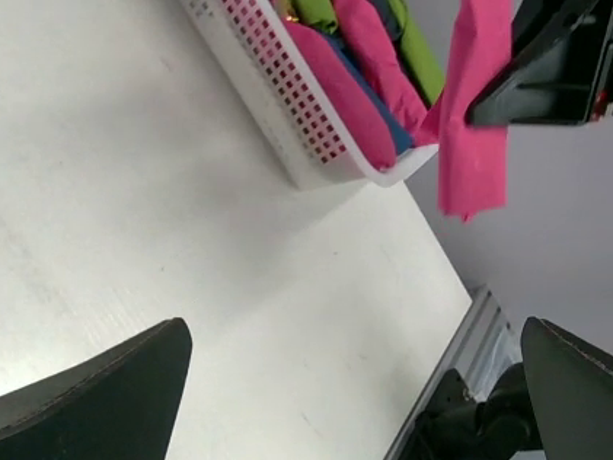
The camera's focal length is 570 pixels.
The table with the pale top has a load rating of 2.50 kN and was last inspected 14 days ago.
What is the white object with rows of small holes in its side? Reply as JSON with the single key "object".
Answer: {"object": "basket"}
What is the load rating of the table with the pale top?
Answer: 2.50 kN
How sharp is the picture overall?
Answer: The picture is somewhat soft and blurry, with little fine detail.
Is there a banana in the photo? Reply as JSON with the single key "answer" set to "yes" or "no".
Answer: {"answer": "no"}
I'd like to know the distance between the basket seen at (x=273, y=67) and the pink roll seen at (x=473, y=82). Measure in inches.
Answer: Around 9.7 inches
